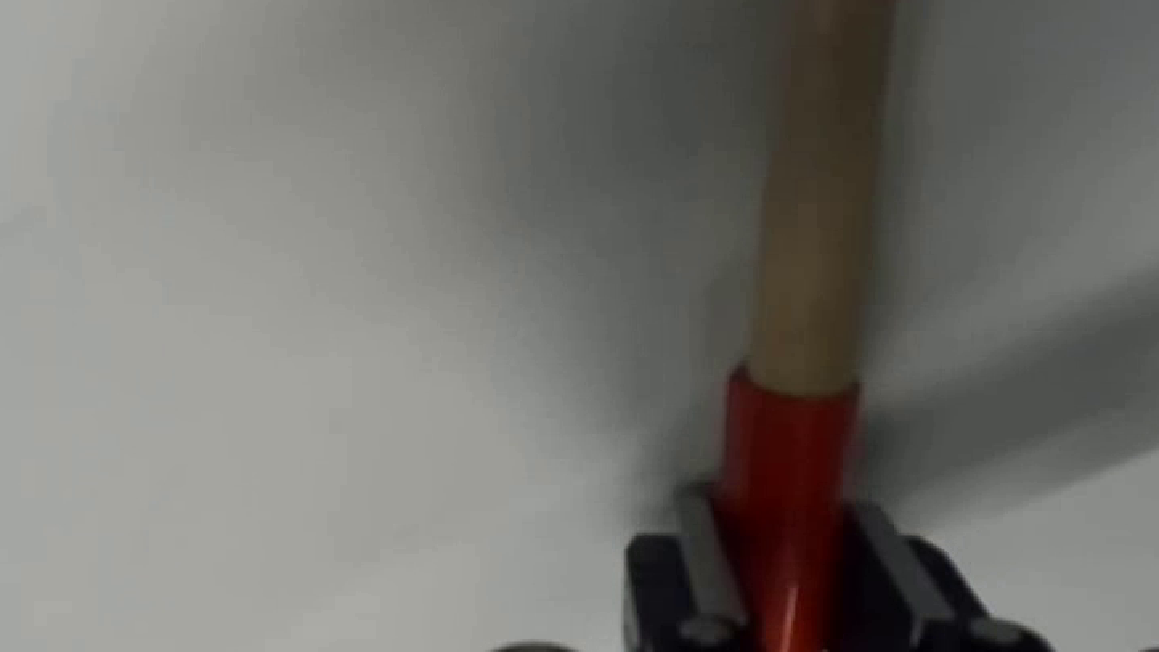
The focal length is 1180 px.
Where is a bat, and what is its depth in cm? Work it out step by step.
Pixel: (822, 191)
Edges: (756, 269), (871, 283)
Size in pixels = √((871 - 756)² + (283 - 269)²) = 116 px
Real size ≈ 1.4 cm
Distance from the camera = focal length · real size / size in pixels = 1180 · 1.4 / 116 = 14.2 cm
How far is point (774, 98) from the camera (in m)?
0.14
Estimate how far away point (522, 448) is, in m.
0.17
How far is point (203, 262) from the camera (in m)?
0.16
